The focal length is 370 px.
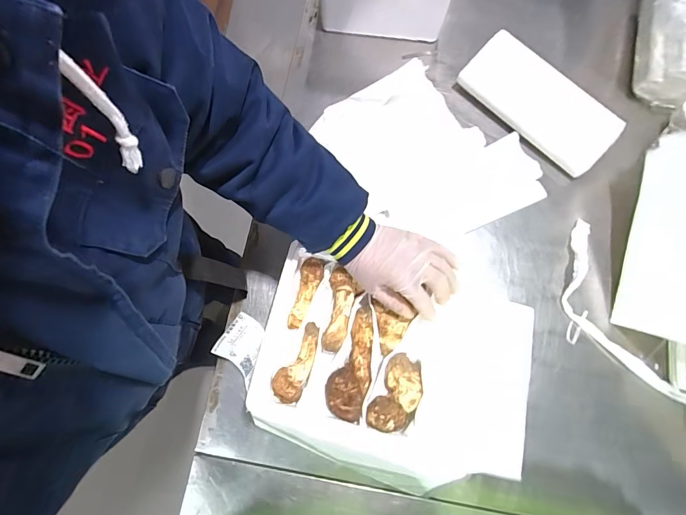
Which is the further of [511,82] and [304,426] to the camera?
[511,82]

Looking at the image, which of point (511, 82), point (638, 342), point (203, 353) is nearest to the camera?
point (638, 342)

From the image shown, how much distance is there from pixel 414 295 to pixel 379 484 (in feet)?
0.998

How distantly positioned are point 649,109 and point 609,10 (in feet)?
0.713

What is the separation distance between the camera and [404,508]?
1.726 ft

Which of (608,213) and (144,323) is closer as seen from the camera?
(144,323)

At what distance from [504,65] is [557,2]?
0.222m

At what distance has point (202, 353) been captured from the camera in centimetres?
116.7

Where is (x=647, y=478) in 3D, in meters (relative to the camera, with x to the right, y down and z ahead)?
(0.435, 0.317, 0.535)

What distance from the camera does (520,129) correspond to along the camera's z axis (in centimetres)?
63.7

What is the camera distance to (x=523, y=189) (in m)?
0.625

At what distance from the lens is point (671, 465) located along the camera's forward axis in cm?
53.5

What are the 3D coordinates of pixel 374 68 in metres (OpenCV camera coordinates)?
(0.064, -0.385, 0.750)

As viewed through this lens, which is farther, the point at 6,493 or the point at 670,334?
the point at 670,334

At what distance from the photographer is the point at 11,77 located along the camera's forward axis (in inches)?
3.48

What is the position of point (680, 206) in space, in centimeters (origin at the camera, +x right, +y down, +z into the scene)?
(49.8, -7.5, 54.9)

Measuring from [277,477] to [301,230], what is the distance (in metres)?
0.379

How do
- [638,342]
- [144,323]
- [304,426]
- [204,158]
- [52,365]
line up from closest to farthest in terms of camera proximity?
1. [52,365]
2. [144,323]
3. [204,158]
4. [304,426]
5. [638,342]

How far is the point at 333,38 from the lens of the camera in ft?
2.337

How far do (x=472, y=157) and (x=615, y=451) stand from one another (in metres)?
0.495

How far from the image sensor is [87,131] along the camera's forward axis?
18.0 cm

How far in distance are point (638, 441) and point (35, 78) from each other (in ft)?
2.464

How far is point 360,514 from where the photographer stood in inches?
20.84
